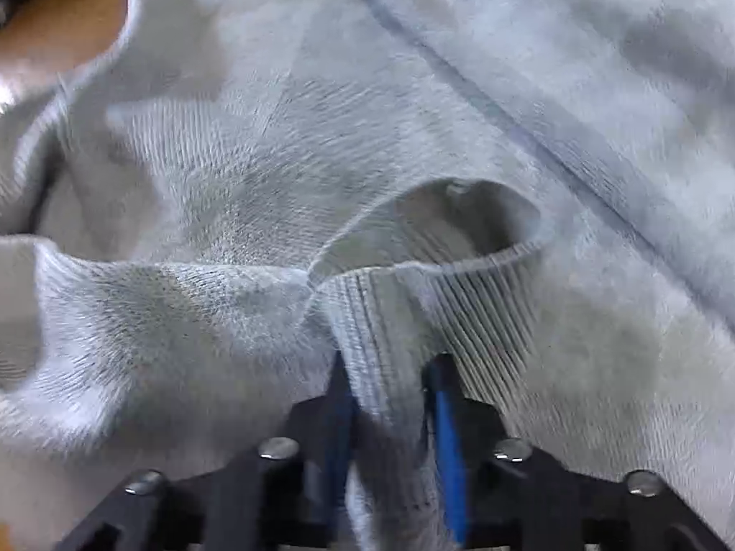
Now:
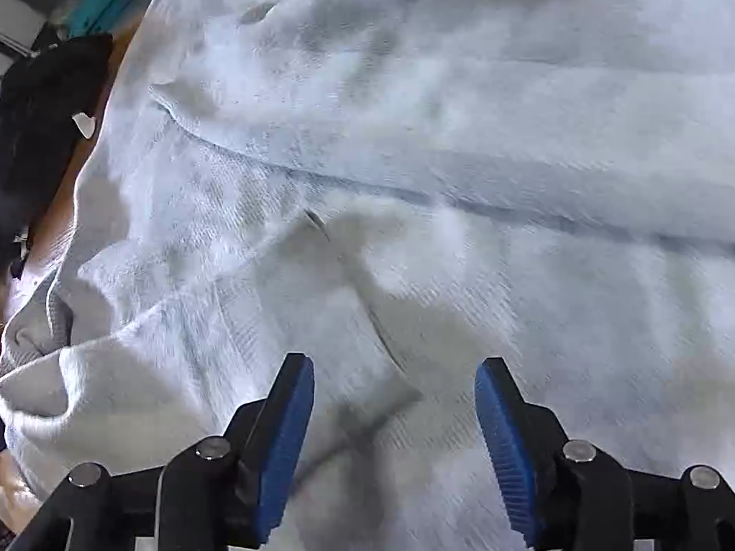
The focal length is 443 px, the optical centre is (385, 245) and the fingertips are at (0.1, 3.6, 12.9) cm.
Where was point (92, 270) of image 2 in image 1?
[141, 125]
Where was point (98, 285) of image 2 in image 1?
[148, 157]
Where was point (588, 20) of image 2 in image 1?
out of view
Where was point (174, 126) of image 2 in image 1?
out of view
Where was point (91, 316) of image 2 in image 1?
[107, 197]
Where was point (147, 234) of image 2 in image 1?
[268, 119]
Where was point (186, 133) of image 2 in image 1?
[386, 20]
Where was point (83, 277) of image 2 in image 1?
[118, 129]
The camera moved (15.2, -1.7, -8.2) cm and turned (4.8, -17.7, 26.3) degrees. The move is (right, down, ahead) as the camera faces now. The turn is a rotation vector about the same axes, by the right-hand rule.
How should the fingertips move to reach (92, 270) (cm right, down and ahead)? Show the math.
Match in image 1: (141, 125)
Lens distortion: too large to triangulate
Estimated depth: about 26.7 cm
Right of the camera: about -21.0 cm
Down from the camera: about 1.8 cm
Offset = (right, down, depth) - fingertips = (-21.0, 1.8, 26.7) - (0.1, 3.6, 12.9) = (-21.1, -1.8, 13.8) cm
Would closing now pinch that exact spot? no
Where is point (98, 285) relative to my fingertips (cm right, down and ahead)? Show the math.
Match in image 1: (148, 157)
Lens distortion: too large to triangulate
Estimated depth: about 25.8 cm
Right of the camera: about -19.7 cm
Down from the camera: about 2.8 cm
Offset = (right, down, depth) - fingertips = (-19.7, 2.8, 25.8) - (0.1, 3.6, 12.9) = (-19.8, -0.8, 12.9) cm
Would closing now pinch that exact spot? no
